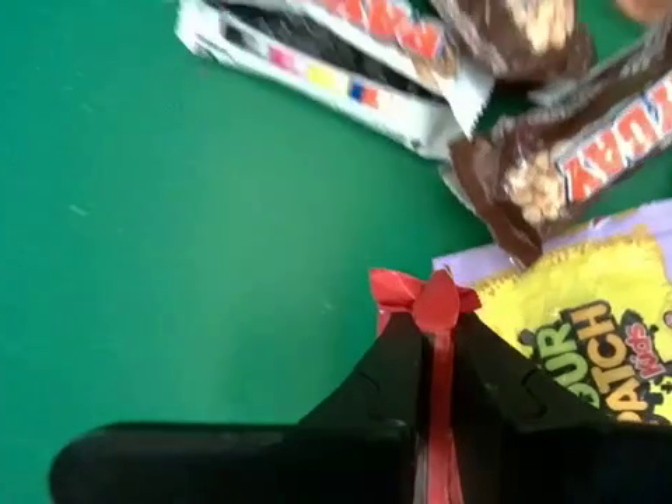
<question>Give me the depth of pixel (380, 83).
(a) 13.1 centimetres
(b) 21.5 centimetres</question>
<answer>(a) 13.1 centimetres</answer>
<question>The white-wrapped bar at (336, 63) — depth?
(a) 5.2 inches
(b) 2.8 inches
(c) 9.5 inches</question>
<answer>(a) 5.2 inches</answer>
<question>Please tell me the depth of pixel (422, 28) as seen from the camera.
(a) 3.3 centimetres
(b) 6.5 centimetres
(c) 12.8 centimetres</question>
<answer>(c) 12.8 centimetres</answer>
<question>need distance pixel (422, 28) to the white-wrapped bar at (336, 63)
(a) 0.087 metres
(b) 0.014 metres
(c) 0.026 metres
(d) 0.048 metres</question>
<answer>(c) 0.026 metres</answer>
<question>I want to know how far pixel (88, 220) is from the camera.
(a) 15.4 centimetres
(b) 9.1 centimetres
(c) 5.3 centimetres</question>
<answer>(a) 15.4 centimetres</answer>
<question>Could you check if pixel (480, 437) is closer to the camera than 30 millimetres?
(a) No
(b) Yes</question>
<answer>(a) No</answer>
